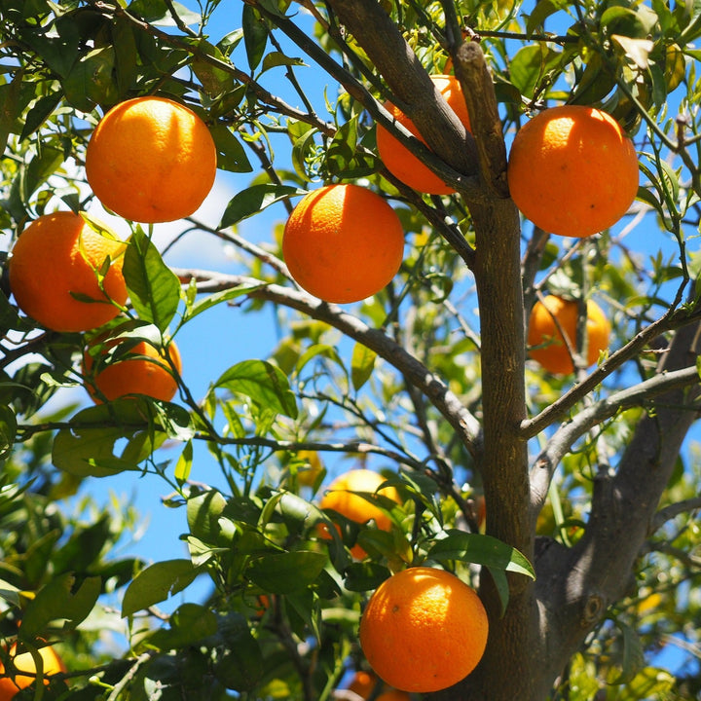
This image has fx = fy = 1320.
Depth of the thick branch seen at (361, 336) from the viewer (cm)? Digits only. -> 94.2
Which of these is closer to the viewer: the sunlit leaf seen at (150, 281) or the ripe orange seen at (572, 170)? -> ripe orange
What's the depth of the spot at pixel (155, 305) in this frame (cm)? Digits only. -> 81.5
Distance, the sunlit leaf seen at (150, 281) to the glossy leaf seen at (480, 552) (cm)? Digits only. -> 25.9
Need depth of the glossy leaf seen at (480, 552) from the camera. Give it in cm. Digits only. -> 78.9
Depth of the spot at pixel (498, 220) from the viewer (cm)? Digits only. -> 74.1
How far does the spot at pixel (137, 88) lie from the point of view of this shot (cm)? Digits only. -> 79.9
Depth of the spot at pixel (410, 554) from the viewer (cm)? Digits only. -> 87.4
